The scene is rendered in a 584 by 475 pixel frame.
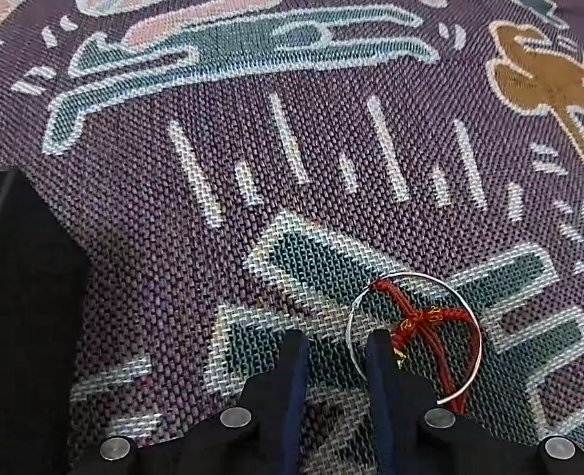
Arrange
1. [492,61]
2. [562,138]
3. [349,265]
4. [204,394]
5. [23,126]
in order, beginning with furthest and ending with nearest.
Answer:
1. [492,61]
2. [562,138]
3. [23,126]
4. [349,265]
5. [204,394]

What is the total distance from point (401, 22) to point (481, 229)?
0.512 ft

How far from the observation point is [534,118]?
0.198 m

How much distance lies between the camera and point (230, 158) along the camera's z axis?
165 mm

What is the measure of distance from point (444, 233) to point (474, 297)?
0.096ft

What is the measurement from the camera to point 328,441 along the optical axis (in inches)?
4.56

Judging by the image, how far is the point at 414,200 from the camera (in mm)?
162

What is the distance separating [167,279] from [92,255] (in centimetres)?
3.3

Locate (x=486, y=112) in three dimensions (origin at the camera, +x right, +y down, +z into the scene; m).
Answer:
(0.106, -0.070, 0.194)

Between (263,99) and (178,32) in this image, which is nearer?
(263,99)

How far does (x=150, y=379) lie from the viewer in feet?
0.399

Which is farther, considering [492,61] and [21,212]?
[492,61]

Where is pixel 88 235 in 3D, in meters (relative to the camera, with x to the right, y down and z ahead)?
(-0.081, -0.001, 0.144)

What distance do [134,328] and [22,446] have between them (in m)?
0.059

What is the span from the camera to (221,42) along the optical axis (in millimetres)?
202

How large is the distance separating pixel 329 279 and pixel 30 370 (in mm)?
105

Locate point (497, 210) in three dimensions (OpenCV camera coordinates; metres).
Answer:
(0.093, -0.012, 0.163)

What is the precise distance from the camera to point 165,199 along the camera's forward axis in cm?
15.3

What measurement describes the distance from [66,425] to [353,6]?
27.6 cm

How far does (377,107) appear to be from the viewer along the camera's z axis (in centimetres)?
18.7

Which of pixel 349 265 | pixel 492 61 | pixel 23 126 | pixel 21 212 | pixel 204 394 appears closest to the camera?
pixel 21 212

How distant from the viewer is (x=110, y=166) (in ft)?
0.522

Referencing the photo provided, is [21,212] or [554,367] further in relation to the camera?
[554,367]
